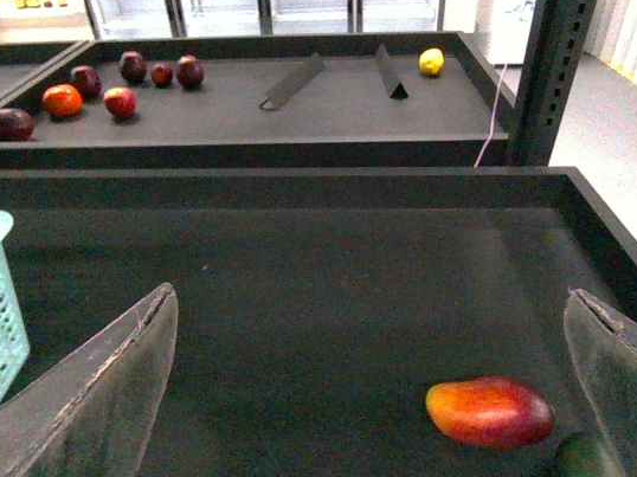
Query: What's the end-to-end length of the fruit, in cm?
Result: about 12.2 centimetres
